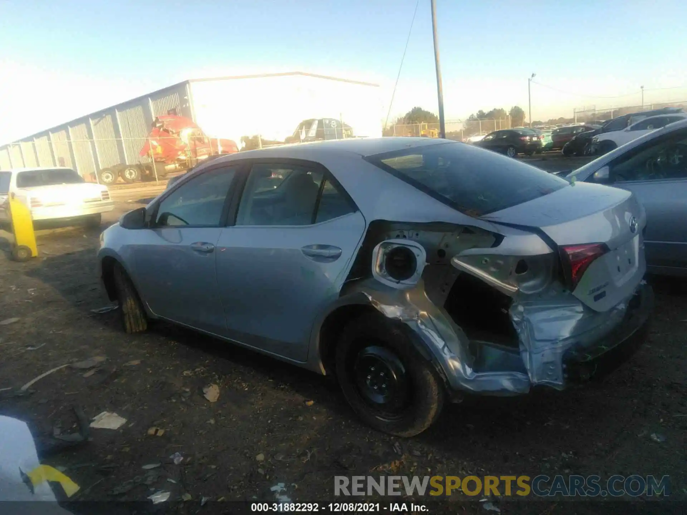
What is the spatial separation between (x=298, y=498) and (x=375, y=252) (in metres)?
1.30

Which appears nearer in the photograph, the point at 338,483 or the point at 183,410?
the point at 338,483

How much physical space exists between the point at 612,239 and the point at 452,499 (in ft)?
4.96

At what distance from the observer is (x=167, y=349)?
455cm

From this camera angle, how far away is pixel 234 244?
3492 millimetres

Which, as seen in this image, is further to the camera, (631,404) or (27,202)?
(27,202)

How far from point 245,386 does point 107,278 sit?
2141mm

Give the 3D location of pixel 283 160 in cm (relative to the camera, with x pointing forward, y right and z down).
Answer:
(347, -40, -65)

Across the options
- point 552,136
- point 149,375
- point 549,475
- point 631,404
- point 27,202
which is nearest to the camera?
point 549,475

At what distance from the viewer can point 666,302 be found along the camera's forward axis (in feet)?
14.8

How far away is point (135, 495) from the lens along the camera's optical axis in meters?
2.66

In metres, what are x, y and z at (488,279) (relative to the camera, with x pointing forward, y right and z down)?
(2.45, 0.69, 0.11)

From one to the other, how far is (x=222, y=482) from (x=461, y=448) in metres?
1.28

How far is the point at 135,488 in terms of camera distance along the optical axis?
2709mm

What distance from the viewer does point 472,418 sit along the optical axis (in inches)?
121

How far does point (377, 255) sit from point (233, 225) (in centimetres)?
127

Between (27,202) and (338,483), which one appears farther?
(27,202)

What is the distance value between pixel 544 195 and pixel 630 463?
4.84 feet

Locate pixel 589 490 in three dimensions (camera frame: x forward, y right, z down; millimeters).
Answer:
(2447, 1163, 1099)

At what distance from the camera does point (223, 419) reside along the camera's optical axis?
3328 millimetres

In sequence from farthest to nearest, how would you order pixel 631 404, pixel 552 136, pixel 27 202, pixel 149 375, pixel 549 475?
pixel 552 136
pixel 27 202
pixel 149 375
pixel 631 404
pixel 549 475

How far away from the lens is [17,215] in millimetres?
9062

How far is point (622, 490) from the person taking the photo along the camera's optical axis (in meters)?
2.42
